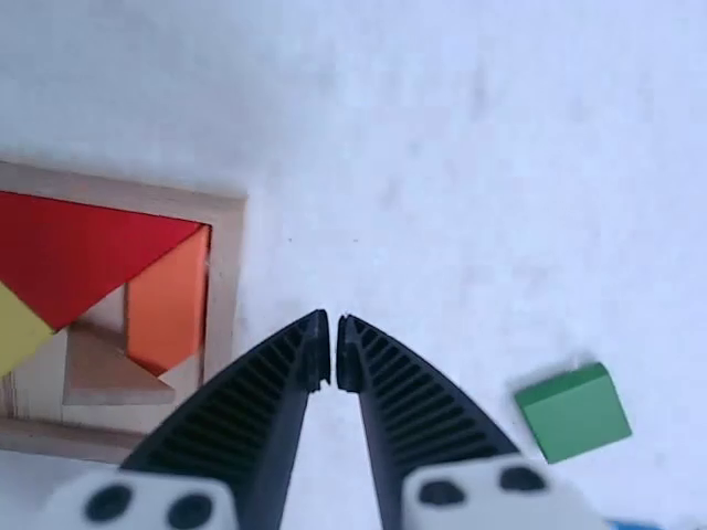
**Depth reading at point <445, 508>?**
0.072 metres

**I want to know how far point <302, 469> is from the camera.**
0.222 metres

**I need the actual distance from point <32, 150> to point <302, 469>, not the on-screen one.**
0.164 metres

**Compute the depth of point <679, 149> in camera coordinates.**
0.168 metres

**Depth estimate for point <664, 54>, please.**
0.158 metres

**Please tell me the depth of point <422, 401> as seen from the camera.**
0.097 metres

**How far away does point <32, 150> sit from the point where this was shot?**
0.171 metres

